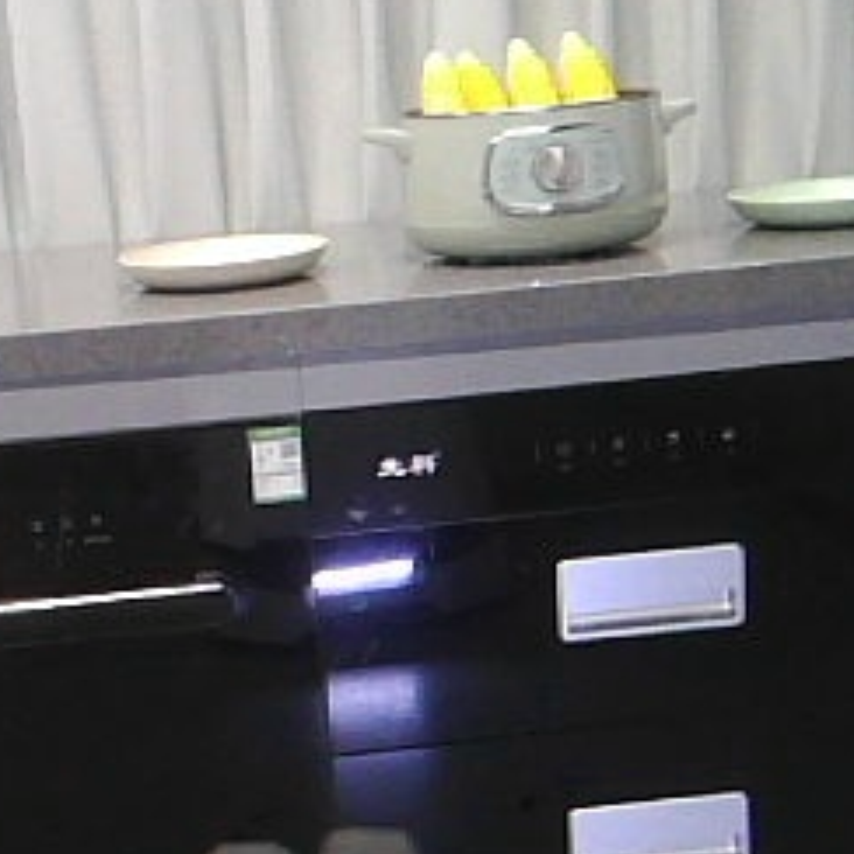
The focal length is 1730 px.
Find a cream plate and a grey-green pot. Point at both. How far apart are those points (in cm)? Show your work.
Cream plate: pixel (225, 260), depth ≈ 159.7 cm
Grey-green pot: pixel (533, 183), depth ≈ 147.6 cm
Difference in the image plane ≈ 27.1 cm
Depth difference = 159.7 − 147.6 = 12.1 cm
Distance = √(difference in the image plane² + depth difference²) = √(27.1² + 12.1²) = 29.7 cm
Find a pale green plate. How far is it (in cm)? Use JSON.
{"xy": [834, 201], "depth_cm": 155.7}
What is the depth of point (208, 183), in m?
2.007
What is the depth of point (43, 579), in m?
1.452
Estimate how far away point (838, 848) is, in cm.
157.7
